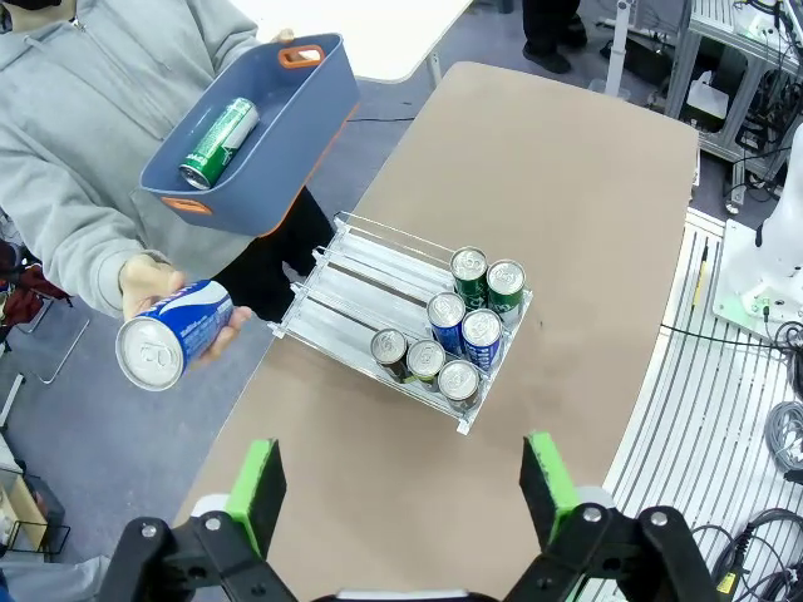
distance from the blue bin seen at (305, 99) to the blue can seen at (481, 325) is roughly 35.9 centimetres
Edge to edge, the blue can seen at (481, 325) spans 4.6 centimetres.
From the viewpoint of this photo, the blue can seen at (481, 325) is 57.1 centimetres away.
